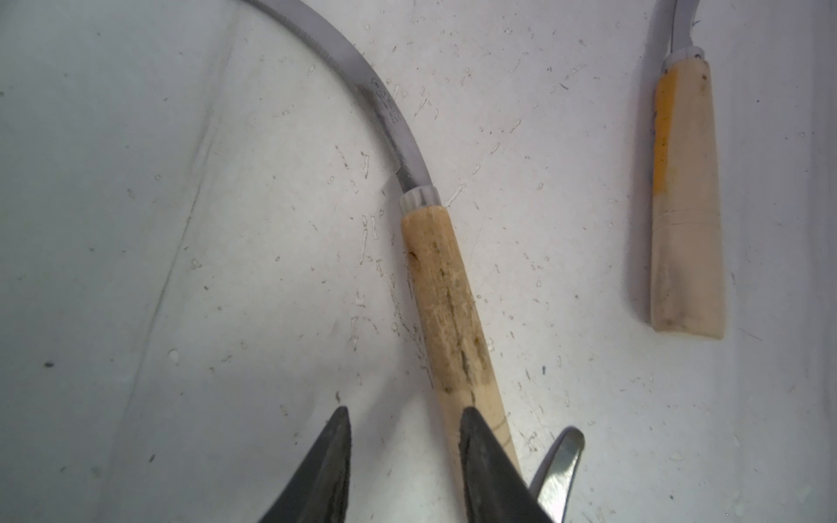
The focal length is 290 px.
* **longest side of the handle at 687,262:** 5.0 inches
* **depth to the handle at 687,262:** 4.9 inches
